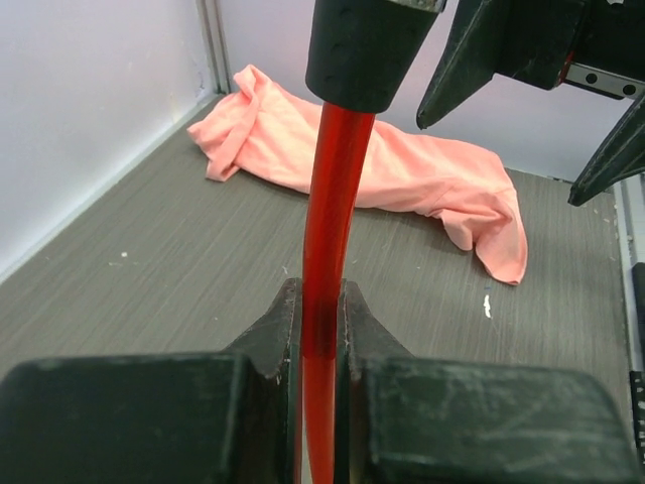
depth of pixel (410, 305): 0.467m
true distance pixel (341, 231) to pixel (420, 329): 0.370m
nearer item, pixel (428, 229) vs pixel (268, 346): pixel (268, 346)
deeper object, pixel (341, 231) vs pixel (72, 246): pixel (72, 246)
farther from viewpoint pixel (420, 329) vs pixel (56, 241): pixel (56, 241)
